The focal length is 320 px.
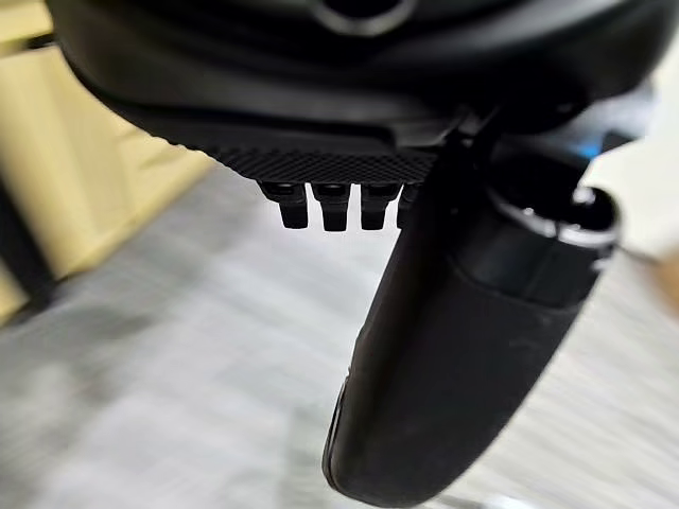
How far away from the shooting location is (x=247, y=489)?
593mm

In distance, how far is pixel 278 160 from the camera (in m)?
0.073

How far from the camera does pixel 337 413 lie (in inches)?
3.77

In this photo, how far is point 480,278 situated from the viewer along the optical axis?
5.4cm

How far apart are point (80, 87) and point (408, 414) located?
1.842 ft

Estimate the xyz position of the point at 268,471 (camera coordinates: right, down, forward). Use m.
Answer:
(-0.166, 0.389, 0.622)

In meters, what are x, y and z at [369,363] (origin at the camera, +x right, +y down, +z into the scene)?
(0.003, 0.022, 0.076)

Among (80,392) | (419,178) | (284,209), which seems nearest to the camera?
(419,178)

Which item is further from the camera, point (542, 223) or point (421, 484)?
point (421, 484)

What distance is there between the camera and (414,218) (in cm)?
6.2

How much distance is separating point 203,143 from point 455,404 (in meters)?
0.075

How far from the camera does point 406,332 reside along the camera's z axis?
2.52 inches

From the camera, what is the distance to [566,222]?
0.170 feet

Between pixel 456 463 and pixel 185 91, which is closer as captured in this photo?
pixel 185 91

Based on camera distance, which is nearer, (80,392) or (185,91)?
(185,91)

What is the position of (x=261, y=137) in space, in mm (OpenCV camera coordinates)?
(-17, -24, 59)

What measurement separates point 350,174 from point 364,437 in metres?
0.069

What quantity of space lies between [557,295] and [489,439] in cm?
4.3

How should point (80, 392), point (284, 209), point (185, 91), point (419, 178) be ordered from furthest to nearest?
point (80, 392) → point (284, 209) → point (419, 178) → point (185, 91)

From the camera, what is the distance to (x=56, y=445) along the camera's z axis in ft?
1.680

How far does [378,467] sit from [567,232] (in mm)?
77

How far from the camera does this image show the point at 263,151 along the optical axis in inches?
2.62

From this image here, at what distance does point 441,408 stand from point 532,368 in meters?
0.021
